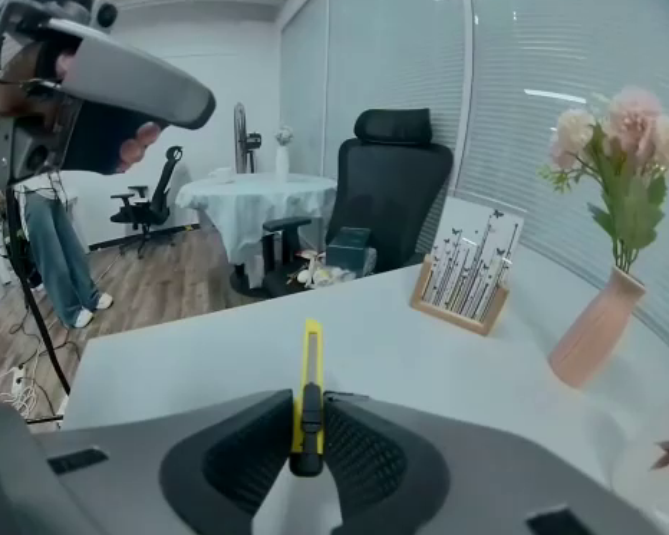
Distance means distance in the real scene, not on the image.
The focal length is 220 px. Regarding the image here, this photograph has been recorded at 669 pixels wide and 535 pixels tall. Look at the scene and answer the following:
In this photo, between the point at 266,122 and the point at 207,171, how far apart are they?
2.911 ft

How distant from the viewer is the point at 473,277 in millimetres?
236

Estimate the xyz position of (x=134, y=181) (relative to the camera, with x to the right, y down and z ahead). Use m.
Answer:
(-2.257, -1.056, 1.787)

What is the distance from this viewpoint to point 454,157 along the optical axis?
0.765m

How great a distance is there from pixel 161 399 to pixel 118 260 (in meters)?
2.657

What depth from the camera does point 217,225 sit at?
954 millimetres

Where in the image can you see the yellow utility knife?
(309,359)

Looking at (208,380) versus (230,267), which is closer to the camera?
(208,380)

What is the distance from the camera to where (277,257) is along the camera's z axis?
4.889 feet

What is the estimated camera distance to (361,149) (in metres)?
0.965

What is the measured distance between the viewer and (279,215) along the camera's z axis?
981 mm

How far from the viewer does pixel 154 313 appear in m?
1.158

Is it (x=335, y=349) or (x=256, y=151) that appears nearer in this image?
(x=335, y=349)

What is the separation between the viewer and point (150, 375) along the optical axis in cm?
13.9

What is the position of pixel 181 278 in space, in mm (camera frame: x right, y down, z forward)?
(-1288, 82, 1550)

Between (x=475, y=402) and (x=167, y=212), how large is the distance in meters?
2.753

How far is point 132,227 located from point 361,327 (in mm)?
2894
